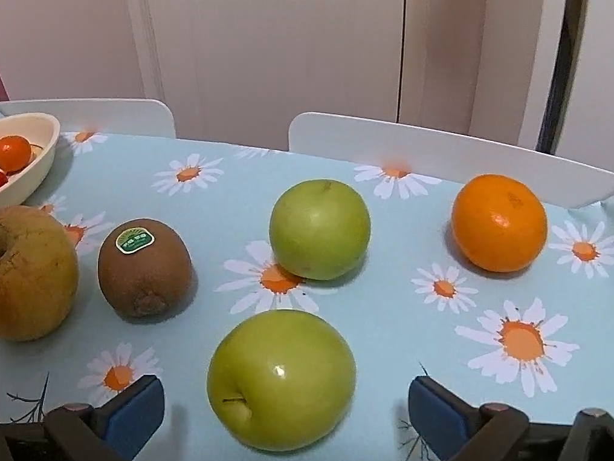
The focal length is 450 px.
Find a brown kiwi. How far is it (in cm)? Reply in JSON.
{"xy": [144, 267], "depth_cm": 20.9}
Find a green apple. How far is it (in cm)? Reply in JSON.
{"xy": [281, 377], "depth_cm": 14.5}
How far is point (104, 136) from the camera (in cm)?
38.7
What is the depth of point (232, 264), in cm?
25.7
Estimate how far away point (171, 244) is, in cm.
22.1
